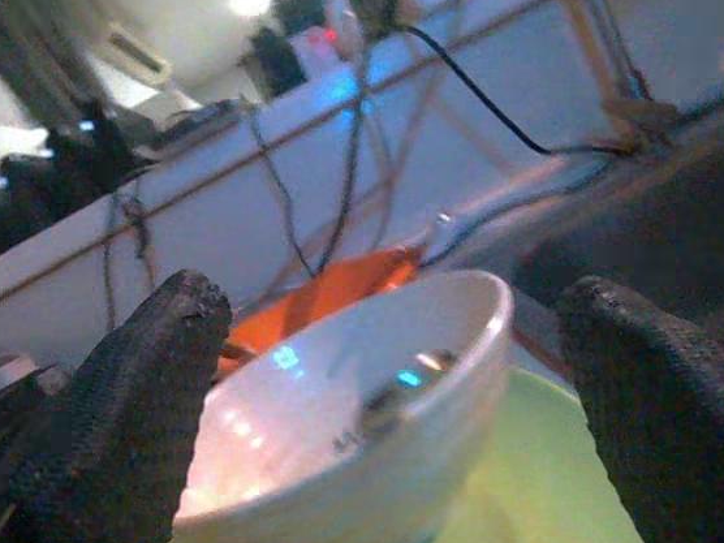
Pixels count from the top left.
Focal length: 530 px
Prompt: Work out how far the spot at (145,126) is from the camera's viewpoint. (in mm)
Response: About 574 mm

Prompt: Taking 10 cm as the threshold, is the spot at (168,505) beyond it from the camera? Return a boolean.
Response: False

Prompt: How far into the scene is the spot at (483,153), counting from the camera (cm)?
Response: About 57.7 cm

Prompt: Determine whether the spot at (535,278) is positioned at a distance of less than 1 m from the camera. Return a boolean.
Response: True

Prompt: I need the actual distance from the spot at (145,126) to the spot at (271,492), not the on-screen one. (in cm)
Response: About 53.7 cm

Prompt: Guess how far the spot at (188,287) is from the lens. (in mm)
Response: About 90 mm

